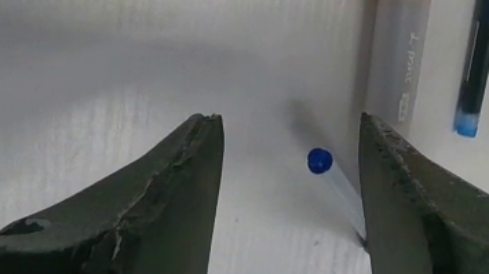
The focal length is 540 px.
Question: which way do i move the gripper sideways to line up with the blue cap at pixel (320, 159)?
(A) left
(B) right
Answer: B

Question: Would the gripper's fingertips be short of the blue cap at pixel (320, 159) after a 2in push forward?
(A) No
(B) Yes
Answer: A

